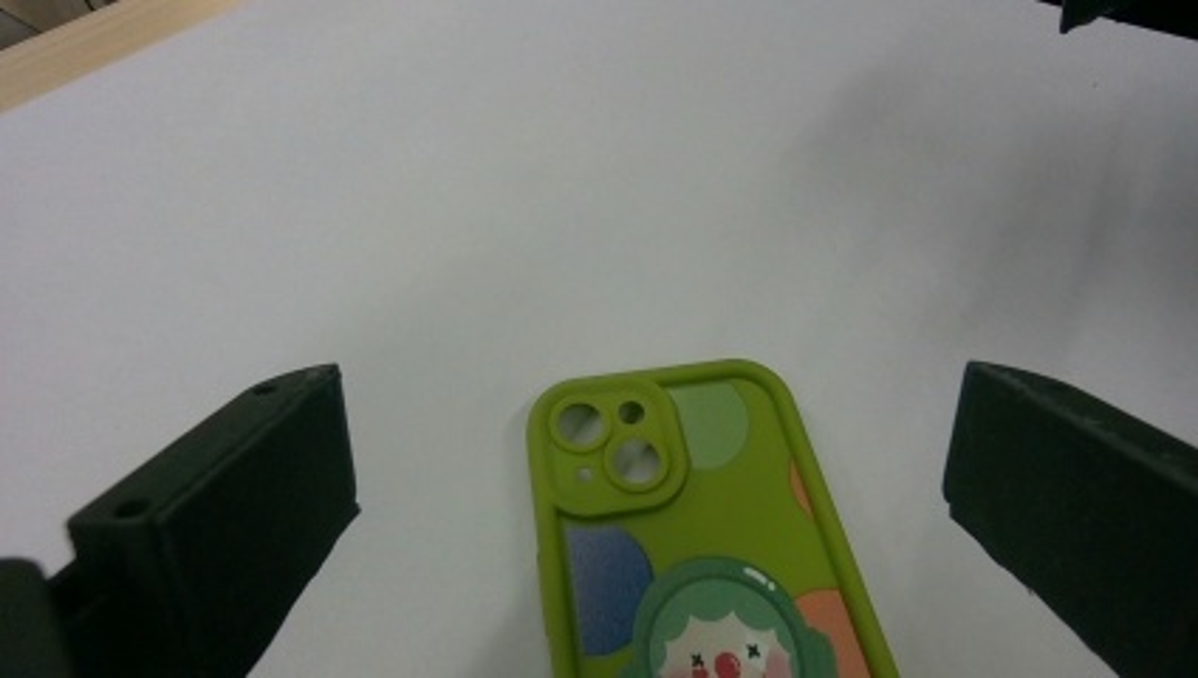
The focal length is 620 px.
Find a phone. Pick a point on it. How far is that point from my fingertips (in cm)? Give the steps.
Where the fingertips would meet: at (650, 379), depth ≈ 11.4 cm
Phone: at (693, 552), depth ≈ 15.5 cm
Ahead = object depth - fingertip depth = 15.5 - 11.4 = 4.1 cm
Right of the fingertips ≈ 1.5 cm
Down from the fingertips ≈ 4.6 cm
Distance = √(ahead² + right² + down²) = √(4.1² + 1.5² + 4.6²) = 6.3 cm
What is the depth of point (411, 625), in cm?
15.2
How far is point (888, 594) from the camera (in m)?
0.160
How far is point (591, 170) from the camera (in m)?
0.252
